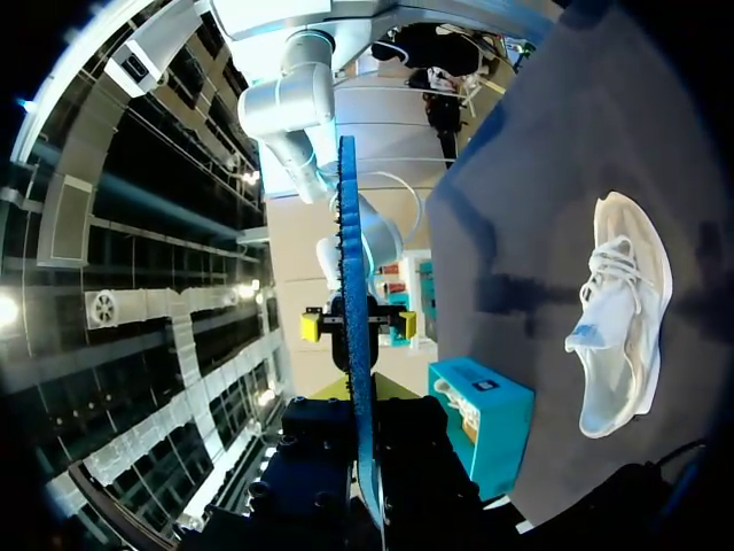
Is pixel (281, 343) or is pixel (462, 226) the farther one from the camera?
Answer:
Pixel (281, 343)
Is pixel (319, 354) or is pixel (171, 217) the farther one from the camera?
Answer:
Pixel (171, 217)
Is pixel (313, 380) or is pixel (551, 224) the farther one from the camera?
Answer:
Pixel (313, 380)
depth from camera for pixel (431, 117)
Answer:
2.06 meters
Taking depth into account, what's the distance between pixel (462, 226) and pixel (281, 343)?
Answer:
7.26 meters
